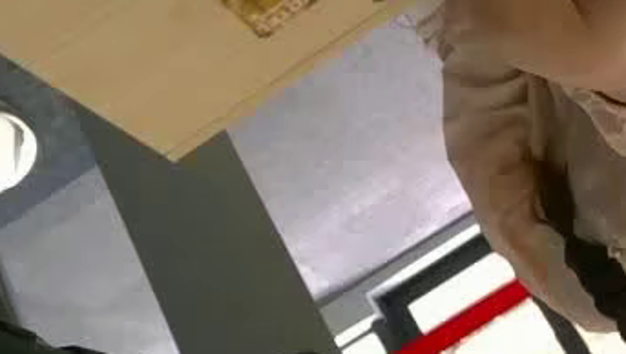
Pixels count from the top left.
- In terms of distance to the camera, which is greater: point (365, 83) or point (292, 320)?
A: point (365, 83) B: point (292, 320)
- A
- In terms of distance to the camera, which is greater: point (46, 159) or point (210, 181)?
A: point (210, 181) B: point (46, 159)
- B
- In terms of distance to the camera, which is greater: point (24, 93) or point (455, 258)?
A: point (455, 258) B: point (24, 93)
- A
- Depth of point (172, 53) from the viewer?
A: 1.1 m B: 0.5 m
- B
